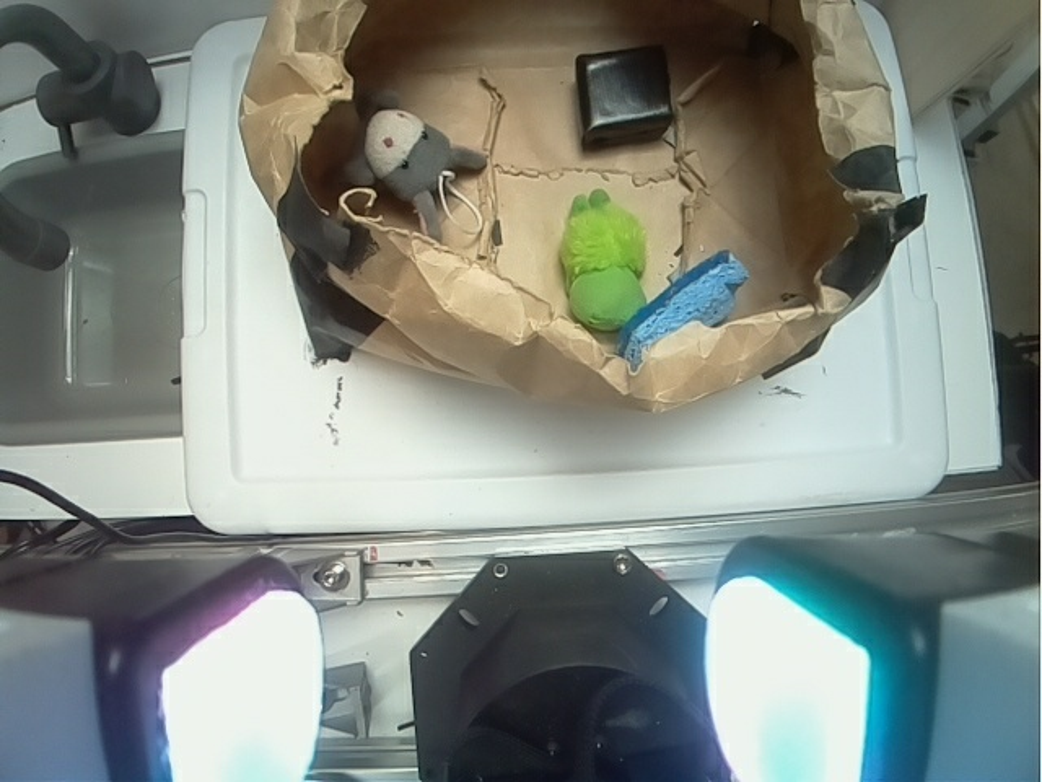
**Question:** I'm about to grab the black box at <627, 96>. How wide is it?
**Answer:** It measures about 4.8 cm.

